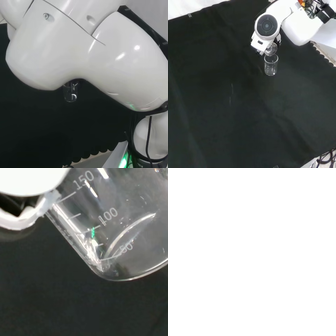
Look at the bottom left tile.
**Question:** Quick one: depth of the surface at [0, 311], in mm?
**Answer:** I'd estimate 224 millimetres.

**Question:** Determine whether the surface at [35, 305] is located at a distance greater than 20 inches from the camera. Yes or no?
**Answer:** No.

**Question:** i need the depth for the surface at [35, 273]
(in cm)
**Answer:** It's about 23.8 centimetres away.

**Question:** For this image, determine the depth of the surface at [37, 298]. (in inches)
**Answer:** Estimated at 9.3 inches.

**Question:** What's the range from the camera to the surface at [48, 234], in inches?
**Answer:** 9.7 inches, roughly.

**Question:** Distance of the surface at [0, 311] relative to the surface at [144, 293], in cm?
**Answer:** approx 15.9 centimetres

